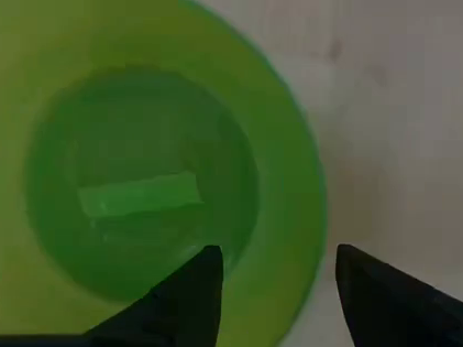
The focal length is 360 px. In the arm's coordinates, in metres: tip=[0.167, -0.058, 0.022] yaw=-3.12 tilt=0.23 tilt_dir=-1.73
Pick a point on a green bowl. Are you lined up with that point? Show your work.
Green bowl: pixel (106, 143)
Going straight down, the gripper lands at: (272, 236)
Error right in the picture ≈ -0.066 m
Error up in the picture ≈ 0.038 m
Picture right, in the arm's axes = (cos(yaw), sin(yaw)) = (cos(-3.12), sin(-3.12)) = (-1.000, -0.022)
Picture up, in the arm's axes = (-sin(yaw), cos(yaw)) = (0.022, -1.000)
Move = error right × picture right + error up × picture up = -0.066 × (-1.000, -0.022) + 0.038 × (0.022, -1.000) = (0.067, -0.037) m
Target = tip + move = (0.167, -0.058) + (0.067, -0.037) = (0.234, -0.095) m
Length of the move = √(0.067² + (-0.037)²) = 0.077 m
Lined up (within 0.02 m)? 0.077 ≥ 0.02, so no
